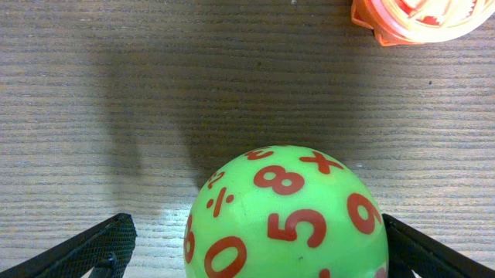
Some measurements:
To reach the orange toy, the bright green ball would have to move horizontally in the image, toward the right.
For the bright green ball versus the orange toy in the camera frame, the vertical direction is down.
